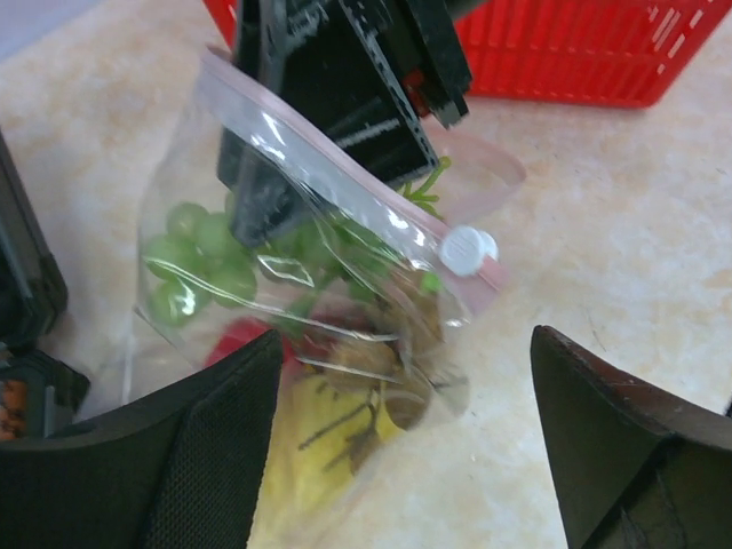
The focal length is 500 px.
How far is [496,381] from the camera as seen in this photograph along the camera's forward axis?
1.085ft

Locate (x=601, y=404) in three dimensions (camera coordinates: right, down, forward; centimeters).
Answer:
(4.4, 2.4, 8.8)

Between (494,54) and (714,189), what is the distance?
0.700ft

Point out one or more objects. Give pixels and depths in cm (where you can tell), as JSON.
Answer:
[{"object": "table", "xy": [660, 264], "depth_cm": 35.7}, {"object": "red lattice basket", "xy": [593, 46], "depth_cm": 36.5}, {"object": "zip-top bag", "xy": [177, 154]}]

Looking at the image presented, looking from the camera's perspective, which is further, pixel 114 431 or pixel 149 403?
pixel 149 403

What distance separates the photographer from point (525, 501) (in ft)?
0.97

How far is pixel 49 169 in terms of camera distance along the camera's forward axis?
1.485ft

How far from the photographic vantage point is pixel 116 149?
457 mm

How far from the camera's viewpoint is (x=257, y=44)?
7.03 inches

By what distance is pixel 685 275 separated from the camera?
1.151 ft

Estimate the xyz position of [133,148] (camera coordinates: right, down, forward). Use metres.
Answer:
(-0.205, -0.112, 0.456)

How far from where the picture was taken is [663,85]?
385 mm

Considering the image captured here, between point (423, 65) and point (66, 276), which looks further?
point (66, 276)

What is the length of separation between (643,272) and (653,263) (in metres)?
0.01

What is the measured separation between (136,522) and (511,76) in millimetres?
422

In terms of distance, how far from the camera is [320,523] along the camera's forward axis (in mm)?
303

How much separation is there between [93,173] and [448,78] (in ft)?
1.28
